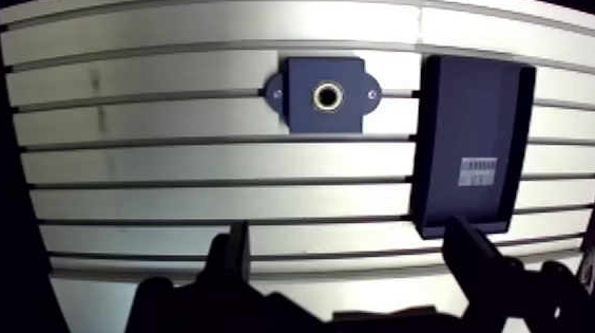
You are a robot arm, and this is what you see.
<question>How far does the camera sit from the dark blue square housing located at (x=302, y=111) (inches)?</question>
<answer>15.6 inches.</answer>
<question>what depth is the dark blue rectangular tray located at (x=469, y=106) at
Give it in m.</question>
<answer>0.424 metres.</answer>
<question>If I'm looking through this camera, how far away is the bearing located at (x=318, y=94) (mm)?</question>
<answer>391 millimetres.</answer>
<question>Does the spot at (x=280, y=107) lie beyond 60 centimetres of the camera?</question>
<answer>No.</answer>
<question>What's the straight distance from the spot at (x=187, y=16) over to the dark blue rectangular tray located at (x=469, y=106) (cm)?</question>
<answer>31.8 centimetres.</answer>
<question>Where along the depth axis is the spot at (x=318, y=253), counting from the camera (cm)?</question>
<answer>48.6 centimetres.</answer>
